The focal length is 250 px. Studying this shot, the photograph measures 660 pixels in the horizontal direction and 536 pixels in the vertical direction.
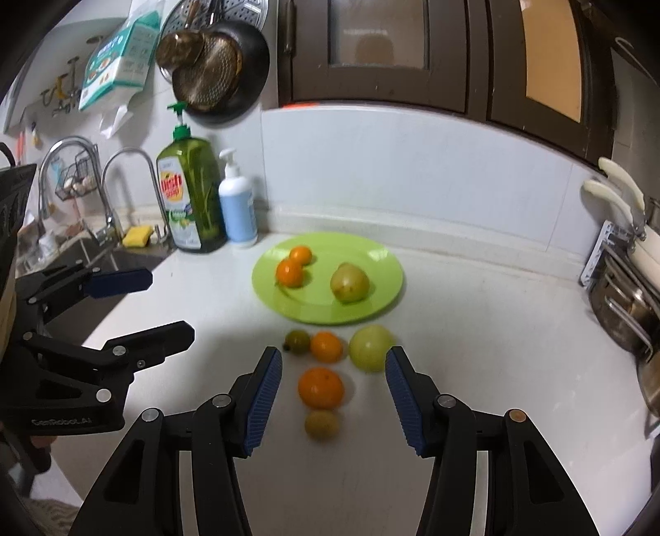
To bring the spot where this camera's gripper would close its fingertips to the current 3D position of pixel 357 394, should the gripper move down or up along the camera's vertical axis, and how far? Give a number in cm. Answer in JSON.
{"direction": "down", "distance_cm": 7.4}

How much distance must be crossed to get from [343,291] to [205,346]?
0.186m

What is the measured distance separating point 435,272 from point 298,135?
338mm

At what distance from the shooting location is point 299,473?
171 millimetres

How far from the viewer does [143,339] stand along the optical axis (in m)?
0.099

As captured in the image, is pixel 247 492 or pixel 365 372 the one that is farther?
pixel 365 372

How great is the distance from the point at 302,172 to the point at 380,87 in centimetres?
22.5

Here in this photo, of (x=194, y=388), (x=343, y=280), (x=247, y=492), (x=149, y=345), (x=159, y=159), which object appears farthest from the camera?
(x=159, y=159)

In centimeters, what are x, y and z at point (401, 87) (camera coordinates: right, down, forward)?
(12.4, -35.9, 35.1)

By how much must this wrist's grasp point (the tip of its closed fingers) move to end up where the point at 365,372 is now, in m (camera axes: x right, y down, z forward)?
(0.033, 0.058, 0.128)

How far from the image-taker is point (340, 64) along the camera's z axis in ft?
1.139

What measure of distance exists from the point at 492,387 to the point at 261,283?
0.329m

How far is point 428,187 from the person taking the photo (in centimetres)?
39.8

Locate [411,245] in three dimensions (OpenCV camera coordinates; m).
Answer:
(0.146, -0.071, 0.457)

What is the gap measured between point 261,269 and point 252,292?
38 millimetres

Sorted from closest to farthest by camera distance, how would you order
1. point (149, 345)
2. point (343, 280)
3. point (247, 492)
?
point (149, 345) < point (247, 492) < point (343, 280)

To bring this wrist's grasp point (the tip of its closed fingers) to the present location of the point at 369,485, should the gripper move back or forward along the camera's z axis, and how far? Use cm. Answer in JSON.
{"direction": "forward", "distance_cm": 3.3}

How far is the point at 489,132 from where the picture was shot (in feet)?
1.004

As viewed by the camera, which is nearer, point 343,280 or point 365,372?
point 365,372

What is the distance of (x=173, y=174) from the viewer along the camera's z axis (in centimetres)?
34.5

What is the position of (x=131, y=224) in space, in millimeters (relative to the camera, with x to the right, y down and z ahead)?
(-636, -187, 600)

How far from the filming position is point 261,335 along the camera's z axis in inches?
11.67

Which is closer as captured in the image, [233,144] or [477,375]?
[477,375]

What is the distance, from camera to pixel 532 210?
0.357m

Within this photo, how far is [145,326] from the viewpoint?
0.297 metres

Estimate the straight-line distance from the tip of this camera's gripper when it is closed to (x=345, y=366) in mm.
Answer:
145

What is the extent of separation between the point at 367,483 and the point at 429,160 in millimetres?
446
